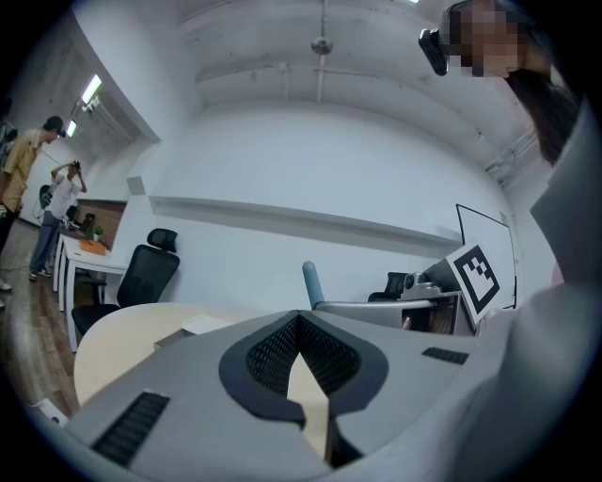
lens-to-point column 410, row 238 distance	41 in
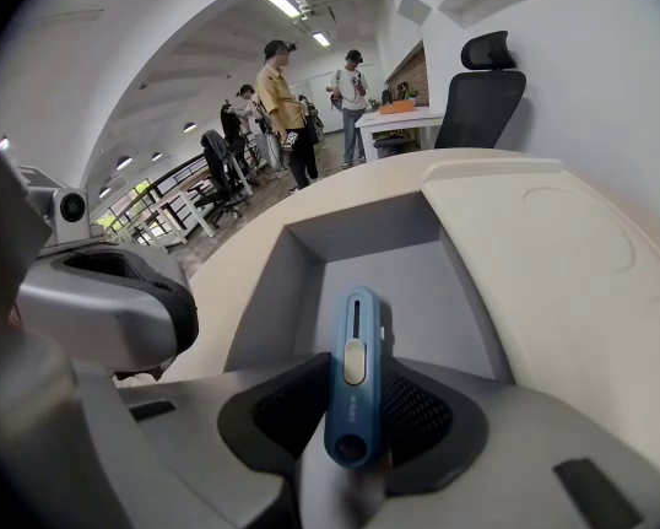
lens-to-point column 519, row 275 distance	2 in
